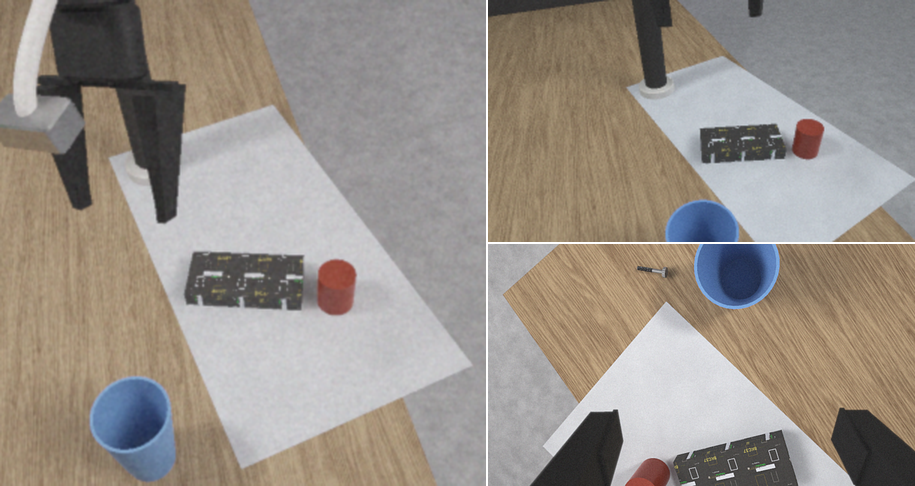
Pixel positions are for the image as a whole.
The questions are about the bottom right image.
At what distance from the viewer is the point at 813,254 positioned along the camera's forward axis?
39.6cm

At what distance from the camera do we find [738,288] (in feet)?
1.358

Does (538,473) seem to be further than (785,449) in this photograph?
Yes

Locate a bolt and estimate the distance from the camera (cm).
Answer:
(655, 270), 42.3 cm

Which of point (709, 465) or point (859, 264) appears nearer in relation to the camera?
point (859, 264)

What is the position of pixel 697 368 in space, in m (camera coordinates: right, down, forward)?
(-0.005, 0.006, 0.443)

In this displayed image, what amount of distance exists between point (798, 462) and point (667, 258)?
0.335m

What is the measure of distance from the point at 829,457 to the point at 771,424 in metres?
0.091

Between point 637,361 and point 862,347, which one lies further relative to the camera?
point 637,361

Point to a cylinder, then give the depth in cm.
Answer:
(650,474), 43.0 cm

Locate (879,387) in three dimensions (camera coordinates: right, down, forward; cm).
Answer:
(23.1, 2.8, 40.7)

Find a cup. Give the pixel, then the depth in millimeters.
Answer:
(736, 272), 412 millimeters

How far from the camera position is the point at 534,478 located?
1593mm

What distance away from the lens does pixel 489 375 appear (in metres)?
1.546

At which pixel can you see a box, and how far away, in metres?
[739,463], 0.426 metres

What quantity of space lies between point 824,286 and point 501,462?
5.901ft

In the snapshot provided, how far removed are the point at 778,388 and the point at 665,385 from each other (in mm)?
160

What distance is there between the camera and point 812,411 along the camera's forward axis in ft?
1.398

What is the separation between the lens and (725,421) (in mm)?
448

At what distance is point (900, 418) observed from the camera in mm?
408

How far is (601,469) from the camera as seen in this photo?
3.86 inches
